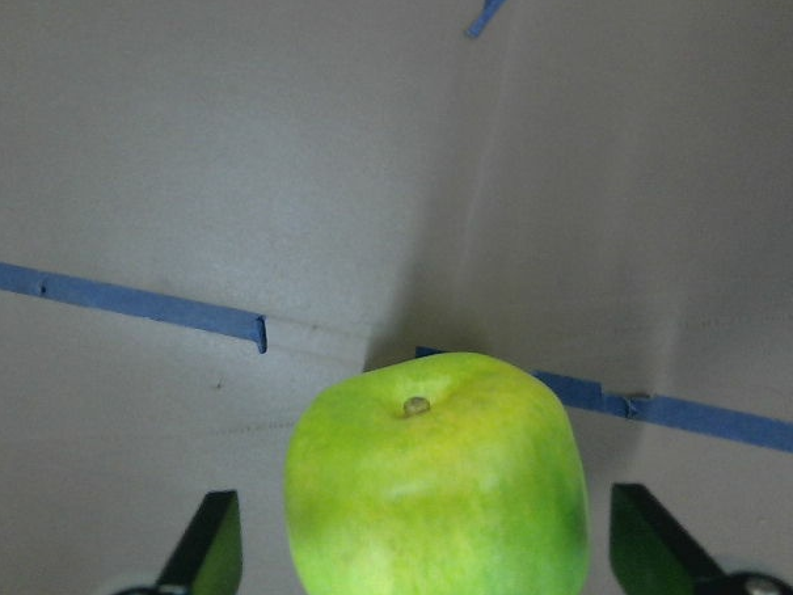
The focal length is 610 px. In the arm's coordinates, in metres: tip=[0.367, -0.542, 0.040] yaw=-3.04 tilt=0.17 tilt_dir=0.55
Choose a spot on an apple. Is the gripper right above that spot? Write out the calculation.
Apple: at (437, 477)
Going straight down, the gripper lands at: (421, 501)
Gap right in the image ≈ 0.006 m
Gap up in the image ≈ 0.019 m
Image right, in the arm's axes = (cos(yaw), sin(yaw)) = (cos(-3.04), sin(-3.04)) = (-0.995, -0.101)
Image up, in the arm's axes = (-sin(yaw), cos(yaw)) = (0.101, -0.995)
Move = gap right × image right + gap up × image up = 0.006 × (-0.995, -0.101) + 0.019 × (0.101, -0.995) = (-0.004, -0.020) m
Target = tip + move = (0.367, -0.542) + (-0.004, -0.020) = (0.363, -0.562) m
Length of the move = √((-0.004)² + (-0.020)²) = 0.02040 m
Lined up (within 0.02 m)? 0.02040 ≥ 0.02, so no
